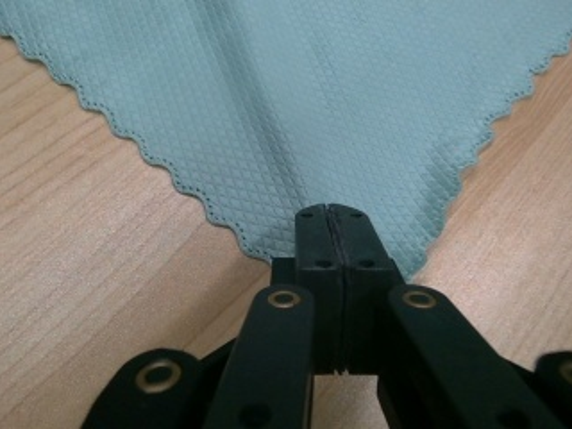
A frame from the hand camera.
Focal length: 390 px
Compared with pixel (326, 167), is pixel (571, 42) closer to the camera? Reply YES or NO.
NO.
Compared with pixel (177, 299), is pixel (256, 33) closer to the camera? Reply YES or NO.
NO.
Is pixel (59, 151) more distant from the camera than 0.06 m? Reply YES or NO.
YES.
distance pixel (185, 302) and pixel (256, 33)
I need it in m. Leave out the unit.
0.096
i need the depth for pixel (185, 302)
I need it in m. Leave out the unit.
0.108
For the log: distance between pixel (320, 147) and pixel (326, 167) in m? Leave out the unit.
0.007
If you stretched a string from pixel (571, 42) straight to pixel (59, 151), how long would it be in m? Leave out the unit.
0.190
